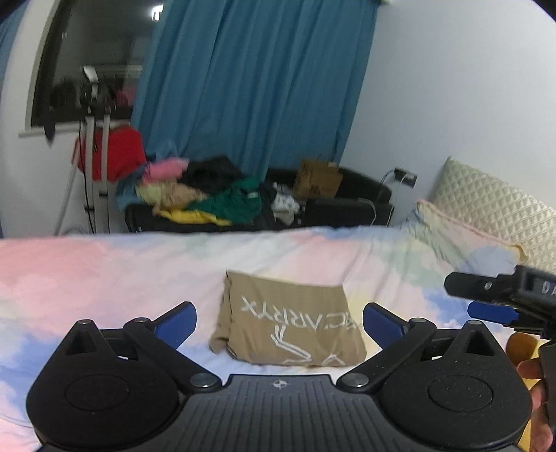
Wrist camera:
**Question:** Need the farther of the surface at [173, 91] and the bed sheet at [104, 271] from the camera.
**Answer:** surface at [173, 91]

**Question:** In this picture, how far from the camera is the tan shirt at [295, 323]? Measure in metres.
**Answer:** 0.438

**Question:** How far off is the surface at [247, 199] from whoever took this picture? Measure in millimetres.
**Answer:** 1261

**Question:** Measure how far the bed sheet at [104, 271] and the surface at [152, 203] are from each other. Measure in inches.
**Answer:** 31.9

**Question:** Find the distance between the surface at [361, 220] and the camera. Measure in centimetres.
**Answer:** 143.1

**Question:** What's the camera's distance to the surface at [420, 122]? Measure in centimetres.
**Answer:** 137.6

